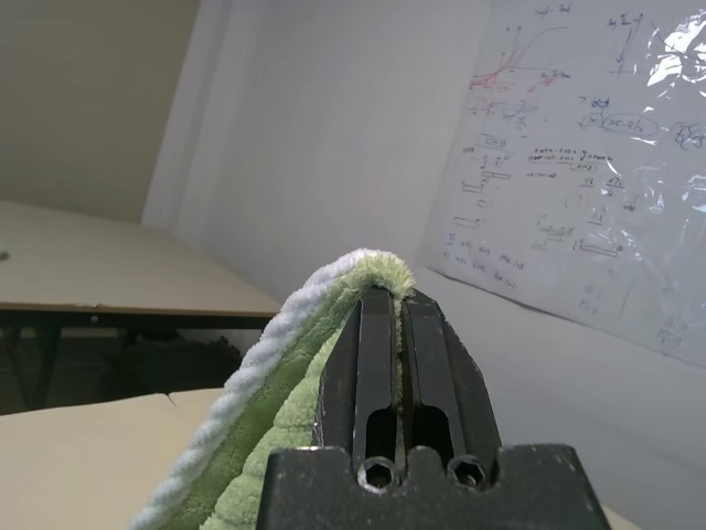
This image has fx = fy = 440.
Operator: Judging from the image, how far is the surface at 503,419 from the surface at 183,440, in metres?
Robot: 0.924 m
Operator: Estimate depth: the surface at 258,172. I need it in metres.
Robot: 2.051 m
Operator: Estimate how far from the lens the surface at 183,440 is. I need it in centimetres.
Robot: 63.0 cm
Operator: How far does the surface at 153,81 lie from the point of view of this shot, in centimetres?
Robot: 205.8 cm
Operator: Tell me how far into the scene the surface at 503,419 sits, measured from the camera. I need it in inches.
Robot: 48.4 in
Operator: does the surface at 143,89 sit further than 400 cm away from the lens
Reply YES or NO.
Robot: NO
